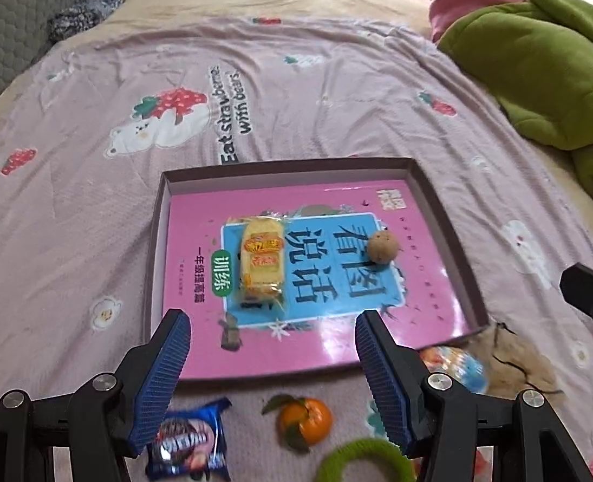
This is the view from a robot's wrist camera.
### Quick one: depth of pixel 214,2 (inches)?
Roughly 34.2 in.

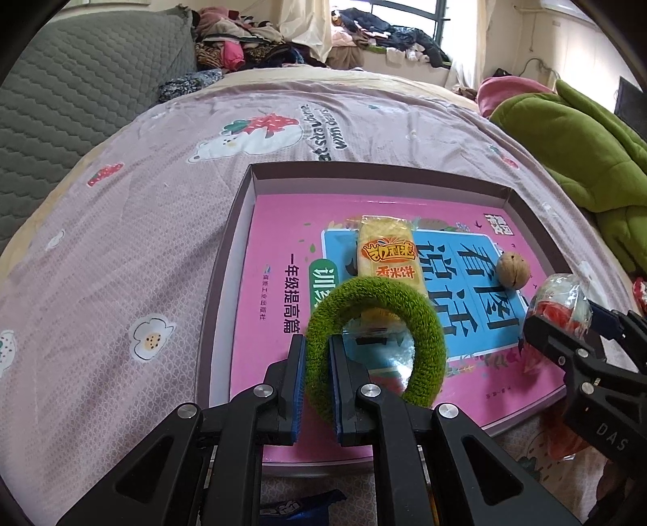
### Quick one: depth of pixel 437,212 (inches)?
Roughly 8.6 in.

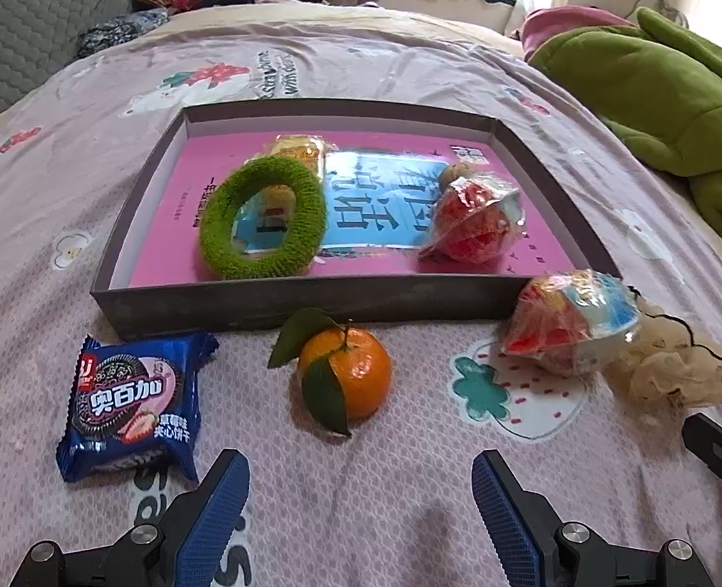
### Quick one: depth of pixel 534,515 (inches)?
Roughly 2.9 in.

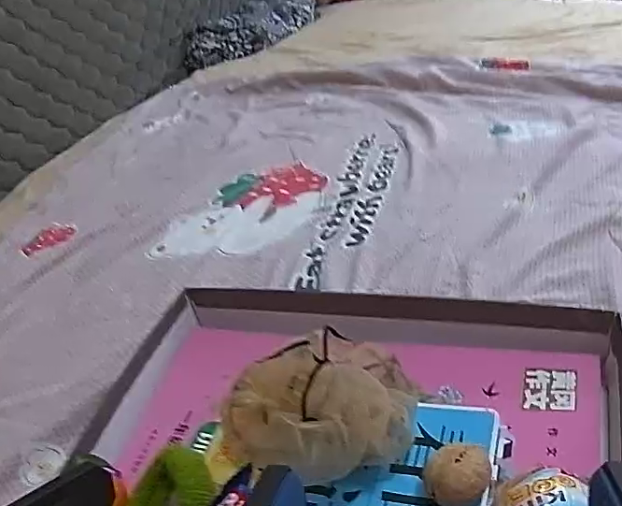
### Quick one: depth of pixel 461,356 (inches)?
Roughly 13.1 in.

